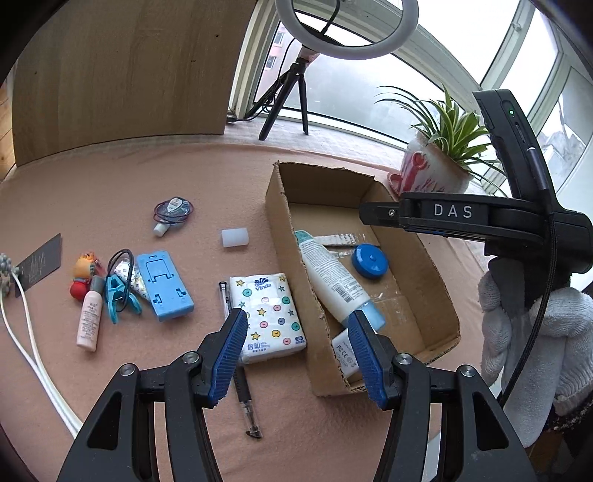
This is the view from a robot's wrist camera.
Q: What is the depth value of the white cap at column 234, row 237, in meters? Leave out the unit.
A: 0.243
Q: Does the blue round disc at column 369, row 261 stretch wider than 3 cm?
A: Yes.
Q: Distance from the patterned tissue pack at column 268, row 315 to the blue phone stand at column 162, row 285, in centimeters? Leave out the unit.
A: 10.1
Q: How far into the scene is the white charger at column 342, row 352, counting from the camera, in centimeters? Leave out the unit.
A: 17.3
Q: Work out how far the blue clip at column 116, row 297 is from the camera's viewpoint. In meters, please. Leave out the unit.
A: 0.158
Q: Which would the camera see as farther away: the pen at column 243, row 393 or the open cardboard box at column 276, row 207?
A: open cardboard box
